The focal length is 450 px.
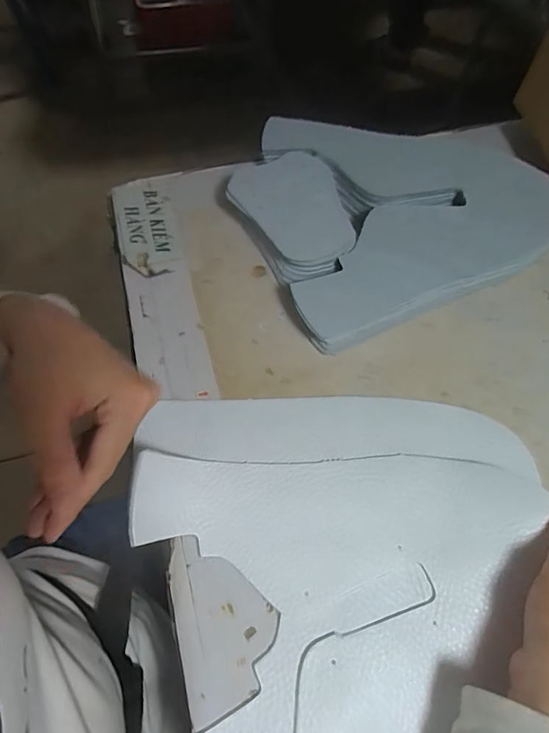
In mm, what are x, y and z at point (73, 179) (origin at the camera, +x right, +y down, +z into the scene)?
(-712, -662, 1617)

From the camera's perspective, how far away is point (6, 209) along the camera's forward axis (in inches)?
64.28

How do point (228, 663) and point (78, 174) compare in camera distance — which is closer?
point (228, 663)

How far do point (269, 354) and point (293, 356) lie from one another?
0.065ft

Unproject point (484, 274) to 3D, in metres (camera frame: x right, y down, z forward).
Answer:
(0.178, -0.078, 0.375)

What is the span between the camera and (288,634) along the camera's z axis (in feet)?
0.891

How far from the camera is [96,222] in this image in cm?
163.8

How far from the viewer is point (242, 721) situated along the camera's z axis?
0.251m

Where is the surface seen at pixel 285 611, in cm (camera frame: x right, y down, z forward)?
(0.7, 15.1, 27.7)

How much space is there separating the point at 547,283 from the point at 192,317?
326mm

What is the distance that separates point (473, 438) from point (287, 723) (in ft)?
0.704

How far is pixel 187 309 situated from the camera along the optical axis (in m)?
0.386

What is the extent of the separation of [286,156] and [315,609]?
375 mm

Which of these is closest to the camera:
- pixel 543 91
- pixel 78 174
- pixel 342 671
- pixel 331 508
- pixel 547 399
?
pixel 342 671

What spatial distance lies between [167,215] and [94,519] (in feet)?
1.069

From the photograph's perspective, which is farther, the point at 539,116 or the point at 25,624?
the point at 539,116

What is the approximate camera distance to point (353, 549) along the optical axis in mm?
296

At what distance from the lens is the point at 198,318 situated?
383 millimetres

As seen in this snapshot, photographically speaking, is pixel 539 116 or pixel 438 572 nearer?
pixel 438 572

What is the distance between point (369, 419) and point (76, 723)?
24.8 centimetres

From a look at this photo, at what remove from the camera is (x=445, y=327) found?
0.377 metres

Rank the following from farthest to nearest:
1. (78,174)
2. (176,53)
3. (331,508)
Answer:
(176,53) > (78,174) > (331,508)

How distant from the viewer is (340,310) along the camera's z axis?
0.353 metres
